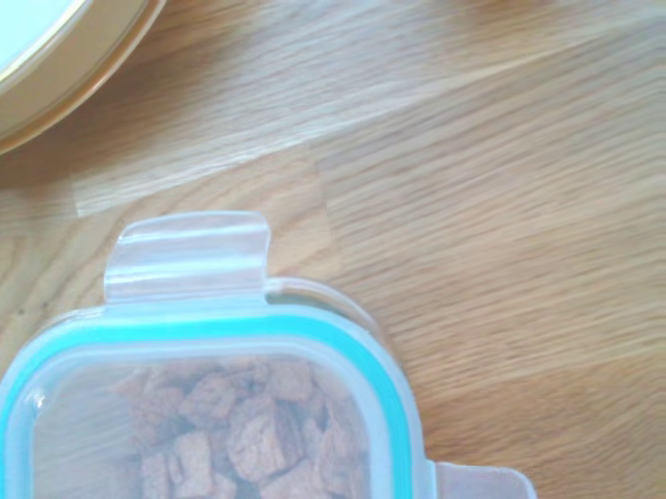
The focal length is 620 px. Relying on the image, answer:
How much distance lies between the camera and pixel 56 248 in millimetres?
255

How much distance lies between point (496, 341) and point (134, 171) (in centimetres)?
15.3

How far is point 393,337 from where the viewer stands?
0.220 metres

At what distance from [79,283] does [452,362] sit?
0.150 metres

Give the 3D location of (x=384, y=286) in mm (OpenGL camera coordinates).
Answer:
(15, -12, -222)

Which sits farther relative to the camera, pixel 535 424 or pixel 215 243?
pixel 215 243

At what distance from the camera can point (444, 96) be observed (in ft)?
0.724

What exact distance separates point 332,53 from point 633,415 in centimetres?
16.1

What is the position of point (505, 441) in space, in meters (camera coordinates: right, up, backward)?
(0.054, -0.063, -0.209)

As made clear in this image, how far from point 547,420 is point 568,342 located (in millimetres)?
27

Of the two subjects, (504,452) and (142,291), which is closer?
(504,452)

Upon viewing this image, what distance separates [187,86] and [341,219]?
3.23 inches

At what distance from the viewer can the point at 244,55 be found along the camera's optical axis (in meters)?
0.240

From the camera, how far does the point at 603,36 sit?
20.9cm

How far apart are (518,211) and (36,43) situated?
0.554 ft

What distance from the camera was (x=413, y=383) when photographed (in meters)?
0.217

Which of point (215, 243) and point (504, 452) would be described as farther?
point (215, 243)

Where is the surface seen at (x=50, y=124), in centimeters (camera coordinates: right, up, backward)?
(-10.9, 4.8, -23.4)

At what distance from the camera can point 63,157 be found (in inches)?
10.11

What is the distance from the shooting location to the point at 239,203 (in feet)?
0.778

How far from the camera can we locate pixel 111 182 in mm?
251
